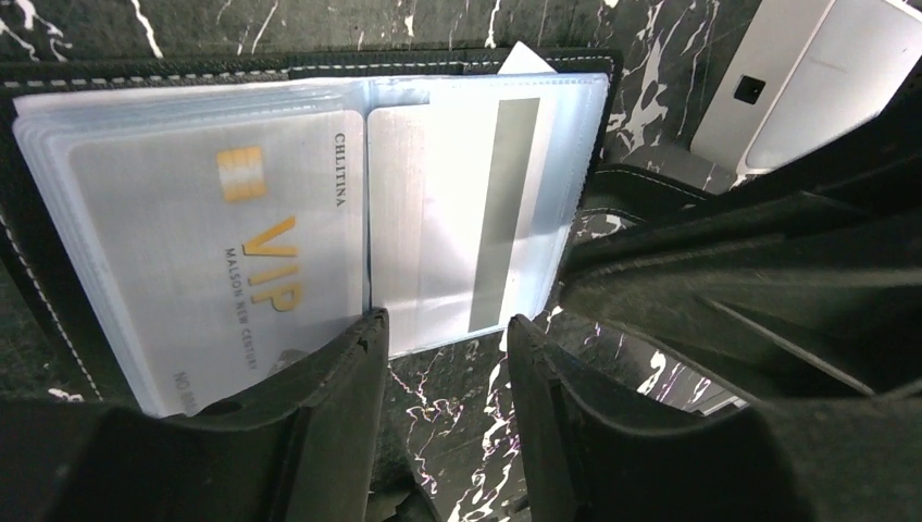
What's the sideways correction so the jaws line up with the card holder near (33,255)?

Left: 8.6 centimetres

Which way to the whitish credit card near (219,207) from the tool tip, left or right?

Left

